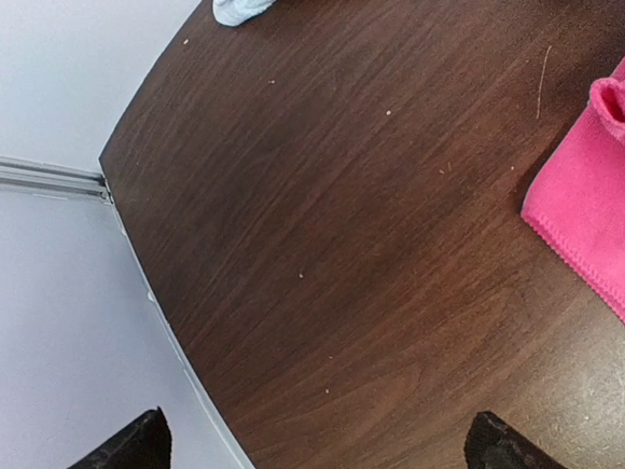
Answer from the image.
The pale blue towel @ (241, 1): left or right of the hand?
left

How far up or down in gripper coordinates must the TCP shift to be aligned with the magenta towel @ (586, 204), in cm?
up by 4.3

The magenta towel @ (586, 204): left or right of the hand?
right

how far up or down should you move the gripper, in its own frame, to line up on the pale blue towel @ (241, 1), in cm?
up by 18.2

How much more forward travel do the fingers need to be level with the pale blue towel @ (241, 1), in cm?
28.5

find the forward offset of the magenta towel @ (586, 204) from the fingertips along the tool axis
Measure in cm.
9.7

